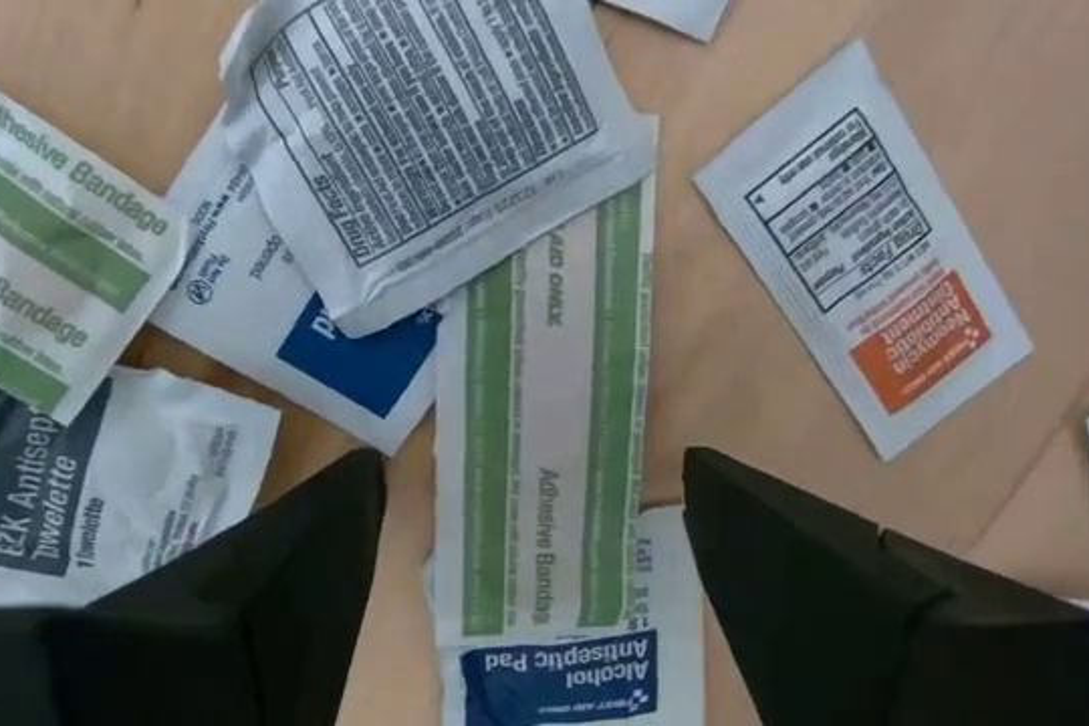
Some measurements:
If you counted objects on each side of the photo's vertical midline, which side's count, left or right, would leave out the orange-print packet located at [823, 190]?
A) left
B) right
A
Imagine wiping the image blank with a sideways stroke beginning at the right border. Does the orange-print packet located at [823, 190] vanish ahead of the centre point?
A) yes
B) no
A
